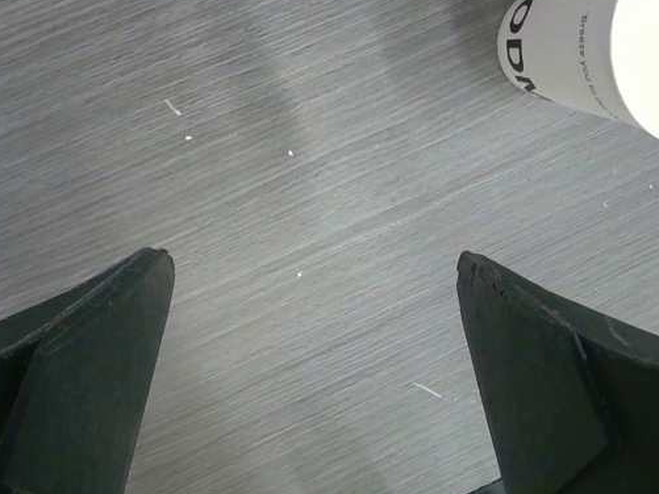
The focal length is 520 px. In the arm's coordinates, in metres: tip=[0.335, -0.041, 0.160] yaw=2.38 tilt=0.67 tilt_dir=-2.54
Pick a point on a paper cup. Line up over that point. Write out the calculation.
Paper cup: pixel (632, 40)
Going straight down, the gripper lands at: (272, 171)
Gap right in the image ≈ 0.124 m
Gap up in the image ≈ 0.066 m
Image right, in the arm's axes = (cos(yaw), sin(yaw)) = (cos(2.38), sin(2.38)) = (-0.724, 0.690)
Image up, in the arm's axes = (-sin(yaw), cos(yaw)) = (-0.690, -0.724)
Move = gap right × image right + gap up × image up = 0.124 × (-0.724, 0.690) + 0.066 × (-0.690, -0.724) = (-0.135, 0.038) m
New position = tip + move = (0.335, -0.041) + (-0.135, 0.038) = (0.200, -0.003) m
Distance to move = √((-0.135)² + 0.038²) = 0.140 m
Lined up before the move (within 0.02 m)? 0.140 ≥ 0.02, so no
